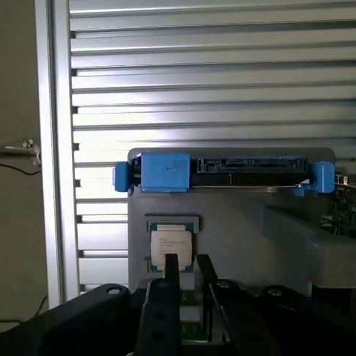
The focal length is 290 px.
From where this photo was taken, how far away is the cpu seen at (171,243)?
~298 mm
From where this photo was taken, how far away is point (5,108)?
~1132 mm
From where this photo was taken, how far away is point (49,285)?
~318 mm
From where this photo was taken, how far away is point (216,46)?
~307 mm
